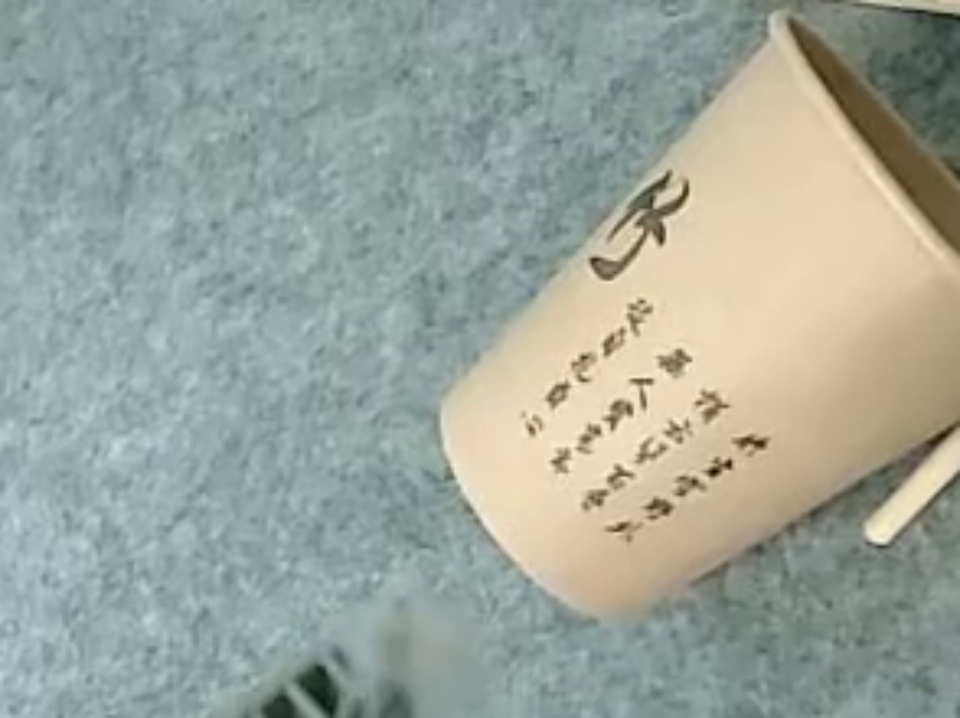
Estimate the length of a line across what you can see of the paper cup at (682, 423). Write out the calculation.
True size ≈ 10.7 cm
Edge pixels: (530, 572), (944, 169)
Apparent size = √((944 − 530)² + (572 − 169)²) = 578 px
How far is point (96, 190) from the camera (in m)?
0.395
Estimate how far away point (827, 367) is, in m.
0.215
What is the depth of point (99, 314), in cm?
38.1
